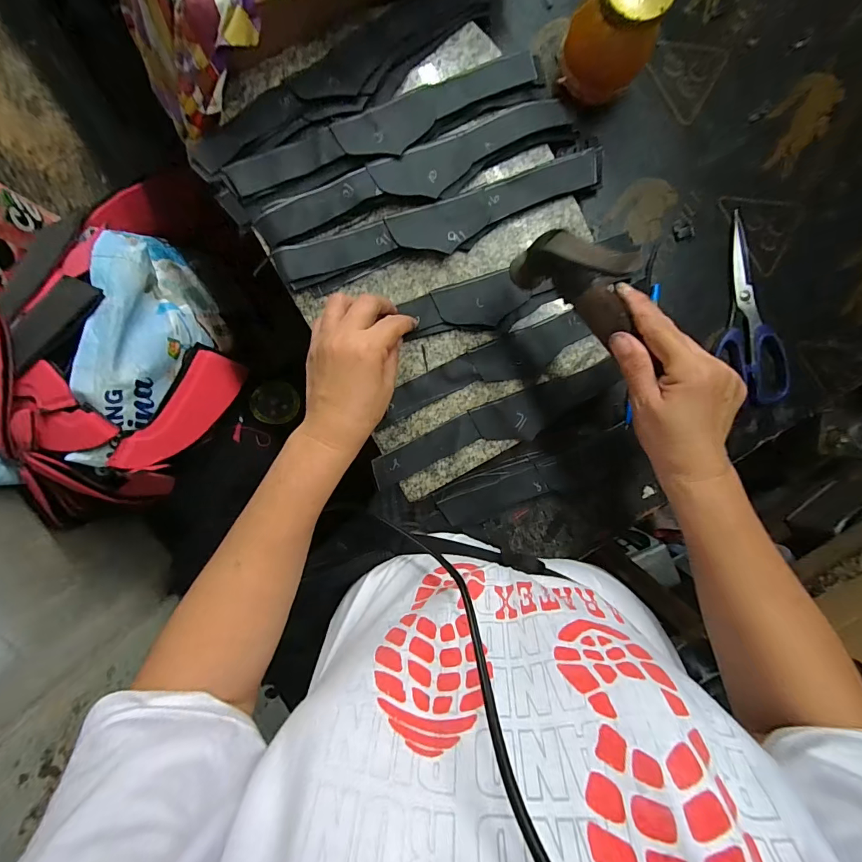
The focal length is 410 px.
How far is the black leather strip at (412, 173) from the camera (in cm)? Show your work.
Edge pixels: (263, 235), (569, 116)
Real size ≈ 28.9 cm
Size in the image = √((569 − 263)² + (235 − 116)²) = 328 px
Depth = focal length × real size / size in the image = 410 × 28.9 / 328 = 36.1 cm
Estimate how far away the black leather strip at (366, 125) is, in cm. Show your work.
Edge pixels: (236, 192), (536, 70)
Real size ≈ 28.0 cm
Size in the image = √((536 − 236)² + (192 − 70)²) = 324 px
Depth = focal length × real size / size in the image = 410 × 28.0 / 324 = 35.4 cm
